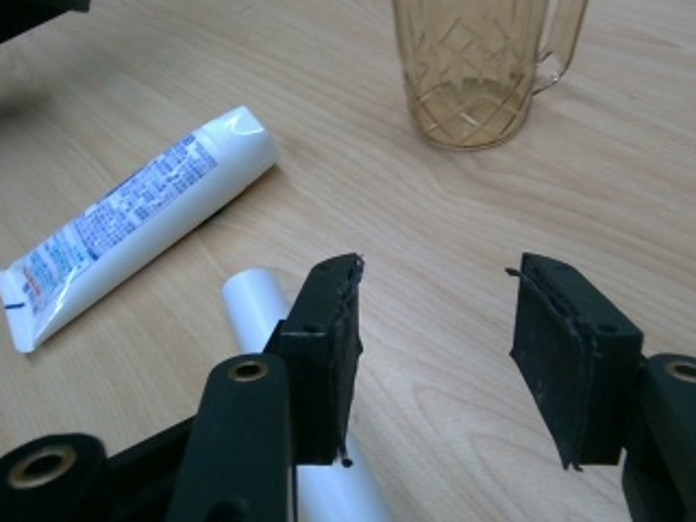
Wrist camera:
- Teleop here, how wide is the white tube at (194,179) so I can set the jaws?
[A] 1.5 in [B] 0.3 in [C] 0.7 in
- A
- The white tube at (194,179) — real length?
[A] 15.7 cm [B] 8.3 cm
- A
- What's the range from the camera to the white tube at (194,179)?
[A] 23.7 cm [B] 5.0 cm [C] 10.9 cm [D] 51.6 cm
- A
